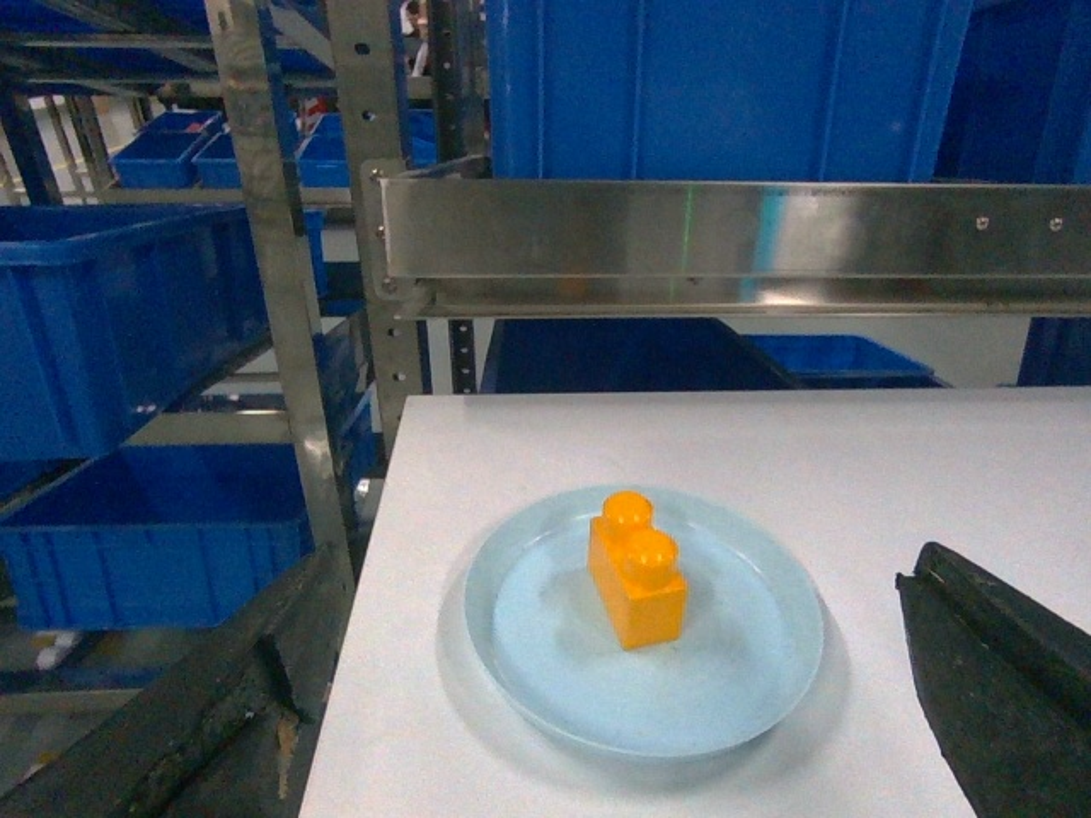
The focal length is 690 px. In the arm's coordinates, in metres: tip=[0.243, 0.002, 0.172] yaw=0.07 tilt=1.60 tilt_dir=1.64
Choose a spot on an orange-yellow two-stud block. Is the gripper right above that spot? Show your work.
Orange-yellow two-stud block: at (638, 578)
Where the gripper would land: below the image
Gap right in the image ≈ 0.029 m
Gap up in the image ≈ 0.176 m
Image right, in the arm's axes = (cos(yaw), sin(yaw)) = (cos(0.07), sin(0.07)) = (0.998, 0.070)
Image up, in the arm's axes = (-sin(yaw), cos(yaw)) = (-0.070, 0.998)
Move = gap right × image right + gap up × image up = 0.029 × (0.998, 0.070) + 0.176 × (-0.070, 0.998) = (0.017, 0.178) m
New position = tip + move = (0.243, 0.002) + (0.017, 0.178) = (0.260, 0.180) m
Length of the move = √(0.017² + 0.178²) = 0.179 m
Lined up (within 0.02 m)? 0.179 ≥ 0.02, so no
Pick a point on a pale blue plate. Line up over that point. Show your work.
Pale blue plate: at (691, 697)
Where the gripper would land: below the image
Gap right in the image ≈ 0.054 m
Gap up in the image ≈ 0.145 m
Image right, in the arm's axes = (cos(yaw), sin(yaw)) = (cos(0.07), sin(0.07)) = (0.998, 0.070)
Image up, in the arm's axes = (-sin(yaw), cos(yaw)) = (-0.070, 0.998)
Move = gap right × image right + gap up × image up = 0.054 × (0.998, 0.070) + 0.145 × (-0.070, 0.998) = (0.044, 0.148) m
New position = tip + move = (0.243, 0.002) + (0.044, 0.148) = (0.287, 0.150) m
Length of the move = √(0.044² + 0.148²) = 0.154 m
Lined up already (within 0.02 m)? 0.154 ≥ 0.02, so no
